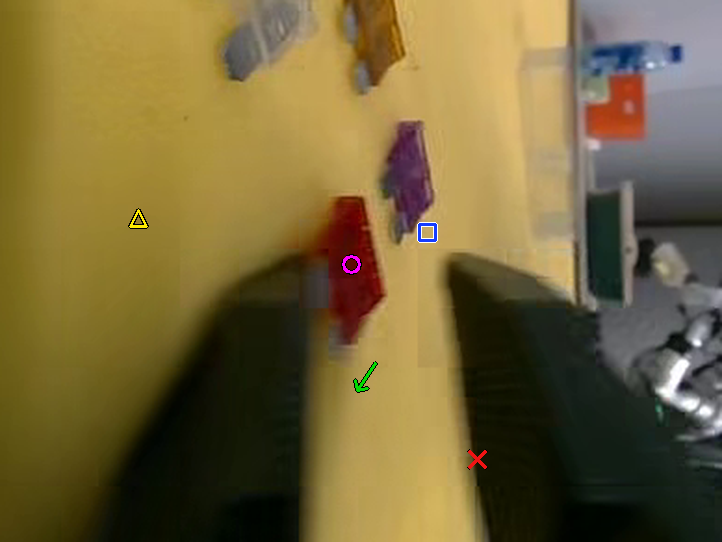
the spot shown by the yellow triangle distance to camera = 66 millimeters.
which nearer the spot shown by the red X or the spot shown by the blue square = The spot shown by the red X.
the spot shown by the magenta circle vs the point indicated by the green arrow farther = The point indicated by the green arrow.
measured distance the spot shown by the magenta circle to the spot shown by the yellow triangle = 38 millimeters.
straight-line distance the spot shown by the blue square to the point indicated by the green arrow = 57 millimeters.
